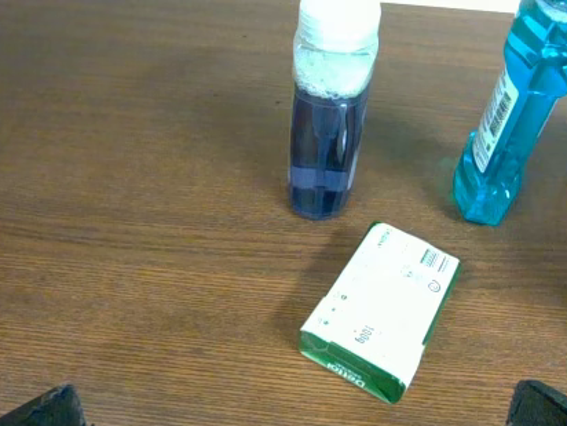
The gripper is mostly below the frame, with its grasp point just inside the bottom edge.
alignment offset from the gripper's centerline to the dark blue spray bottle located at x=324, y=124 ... Right by 11 millimeters, up by 26 millimeters.
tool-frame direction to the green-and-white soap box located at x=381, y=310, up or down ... Down.
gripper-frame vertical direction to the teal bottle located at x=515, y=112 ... Up.
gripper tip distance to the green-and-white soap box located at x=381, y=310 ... 132 millimeters.
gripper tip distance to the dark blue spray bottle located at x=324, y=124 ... 178 millimeters.
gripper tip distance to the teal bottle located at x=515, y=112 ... 209 millimeters.
